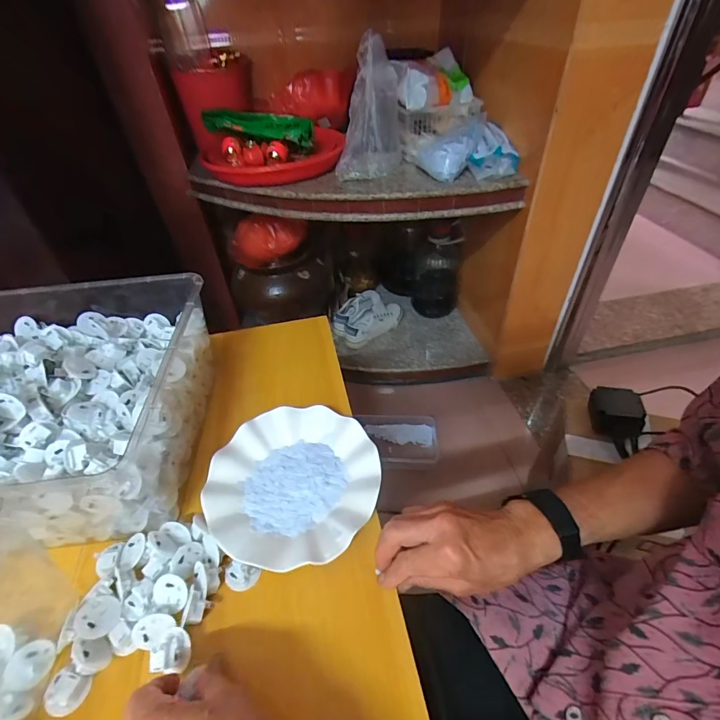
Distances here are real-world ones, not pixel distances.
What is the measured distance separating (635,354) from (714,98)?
4.341 ft

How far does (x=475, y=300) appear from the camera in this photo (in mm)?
1329

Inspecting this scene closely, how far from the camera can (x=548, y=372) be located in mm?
1216

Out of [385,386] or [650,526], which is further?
[385,386]

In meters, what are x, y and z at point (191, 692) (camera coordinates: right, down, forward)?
(-0.124, 0.245, 0.291)

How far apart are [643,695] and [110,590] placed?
16.63 inches

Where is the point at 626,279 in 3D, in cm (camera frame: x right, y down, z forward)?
(126.1, -37.9, 181.7)

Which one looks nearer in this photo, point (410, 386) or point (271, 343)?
point (271, 343)

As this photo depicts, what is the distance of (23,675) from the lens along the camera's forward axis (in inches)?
12.21

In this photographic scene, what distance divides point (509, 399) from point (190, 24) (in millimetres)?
1342

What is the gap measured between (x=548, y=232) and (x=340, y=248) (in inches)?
26.24

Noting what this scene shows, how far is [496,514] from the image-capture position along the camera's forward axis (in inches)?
13.86

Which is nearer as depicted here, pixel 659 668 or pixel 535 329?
pixel 659 668

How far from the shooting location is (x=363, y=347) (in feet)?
4.082

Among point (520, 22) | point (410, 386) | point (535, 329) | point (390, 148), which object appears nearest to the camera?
point (520, 22)

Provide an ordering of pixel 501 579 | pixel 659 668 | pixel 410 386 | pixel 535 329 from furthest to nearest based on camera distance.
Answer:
1. pixel 410 386
2. pixel 535 329
3. pixel 501 579
4. pixel 659 668

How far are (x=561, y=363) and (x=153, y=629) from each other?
1226 mm

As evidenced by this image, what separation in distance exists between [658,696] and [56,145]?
1.345m

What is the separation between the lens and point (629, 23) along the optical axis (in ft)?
2.005

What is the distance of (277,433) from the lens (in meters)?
0.480

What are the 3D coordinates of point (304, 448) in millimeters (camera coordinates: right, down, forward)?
(-66, 105, 463)

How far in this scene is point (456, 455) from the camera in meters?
1.016

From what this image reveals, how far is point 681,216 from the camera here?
5.007 ft
